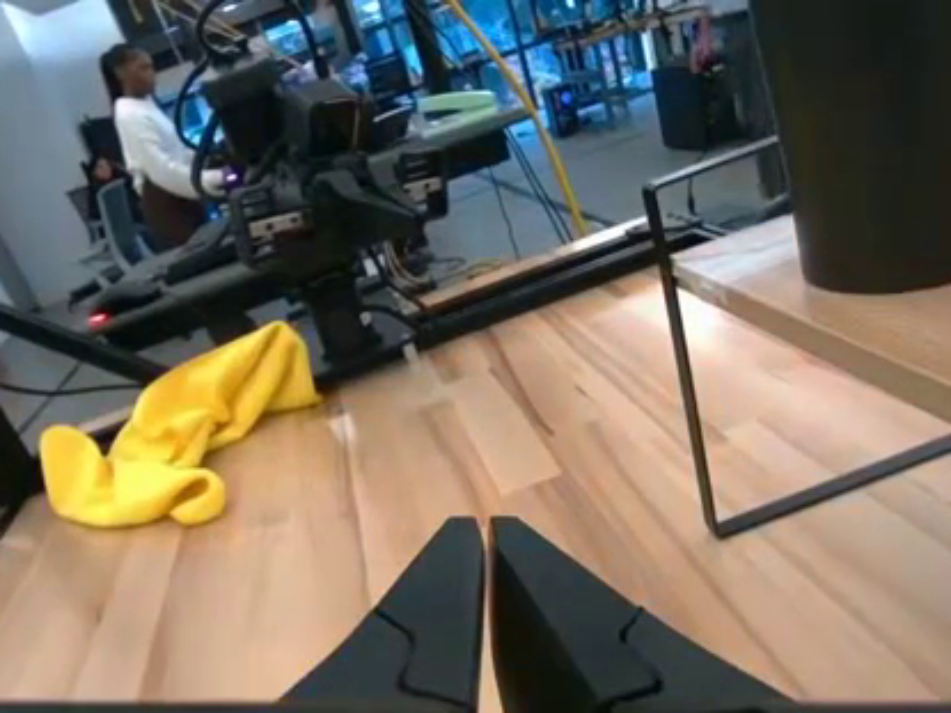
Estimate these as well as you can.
> Need to align with the black cup at pixel (x=897, y=72): what's my horizontal and vertical correction?
Just 11.8cm to the right and 7.4cm up.
> What's the along-axis gap between the gripper tips and the black cup at pixel (x=897, y=72)?
The black cup at pixel (x=897, y=72): 12.4cm.
